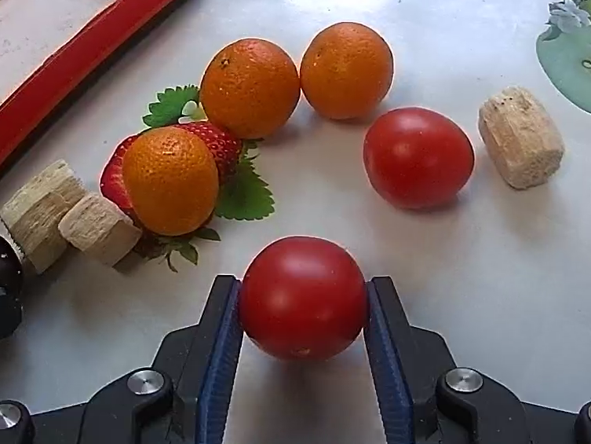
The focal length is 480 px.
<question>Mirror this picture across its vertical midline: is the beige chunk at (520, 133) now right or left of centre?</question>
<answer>left</answer>
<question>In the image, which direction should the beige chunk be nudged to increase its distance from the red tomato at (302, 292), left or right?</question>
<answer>right</answer>
